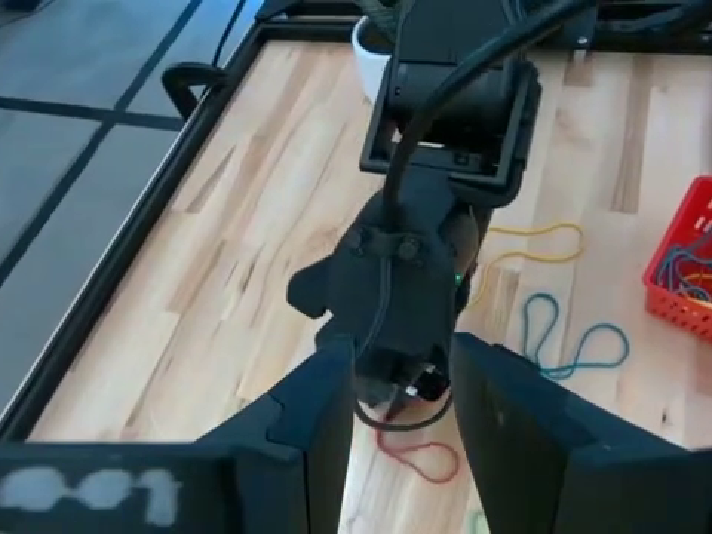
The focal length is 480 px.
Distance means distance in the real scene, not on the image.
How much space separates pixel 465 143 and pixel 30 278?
79.13 inches

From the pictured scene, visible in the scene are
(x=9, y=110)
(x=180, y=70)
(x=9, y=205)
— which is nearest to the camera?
(x=180, y=70)

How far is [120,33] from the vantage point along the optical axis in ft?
8.36

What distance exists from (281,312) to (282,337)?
0.086 ft

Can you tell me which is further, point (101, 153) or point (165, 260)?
point (101, 153)

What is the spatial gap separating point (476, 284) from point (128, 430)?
343mm

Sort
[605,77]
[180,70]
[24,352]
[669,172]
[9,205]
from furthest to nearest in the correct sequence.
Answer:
[9,205]
[24,352]
[180,70]
[605,77]
[669,172]

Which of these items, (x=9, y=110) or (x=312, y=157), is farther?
(x=9, y=110)

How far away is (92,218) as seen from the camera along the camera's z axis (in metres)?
1.89

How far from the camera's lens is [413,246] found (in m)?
0.21

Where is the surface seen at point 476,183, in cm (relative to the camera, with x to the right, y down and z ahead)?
(6.0, -4.1, 23.7)

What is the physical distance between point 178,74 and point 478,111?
1.687ft

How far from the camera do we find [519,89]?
0.24 meters

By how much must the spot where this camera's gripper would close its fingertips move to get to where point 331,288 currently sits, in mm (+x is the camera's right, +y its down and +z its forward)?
(-24, -10, 128)

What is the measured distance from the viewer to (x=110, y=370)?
471mm

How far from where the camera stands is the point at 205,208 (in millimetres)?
553

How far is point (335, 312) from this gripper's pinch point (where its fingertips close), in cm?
13.2

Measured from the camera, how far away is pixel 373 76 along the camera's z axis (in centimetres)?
53.4

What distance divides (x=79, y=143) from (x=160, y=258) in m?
1.98

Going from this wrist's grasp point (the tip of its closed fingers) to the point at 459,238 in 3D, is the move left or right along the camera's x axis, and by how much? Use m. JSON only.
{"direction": "right", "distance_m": 0.041}

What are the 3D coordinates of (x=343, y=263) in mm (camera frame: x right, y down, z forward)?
(-6, -2, 229)

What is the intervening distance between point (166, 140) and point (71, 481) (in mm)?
2205

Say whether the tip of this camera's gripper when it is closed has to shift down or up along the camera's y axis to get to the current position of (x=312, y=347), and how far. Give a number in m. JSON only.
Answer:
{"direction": "down", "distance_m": 0.053}

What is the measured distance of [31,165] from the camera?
2.13 metres

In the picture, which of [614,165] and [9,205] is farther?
[9,205]

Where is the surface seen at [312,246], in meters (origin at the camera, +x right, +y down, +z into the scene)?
(-0.045, -0.020, 0.492)

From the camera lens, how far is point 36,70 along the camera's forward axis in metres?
2.52
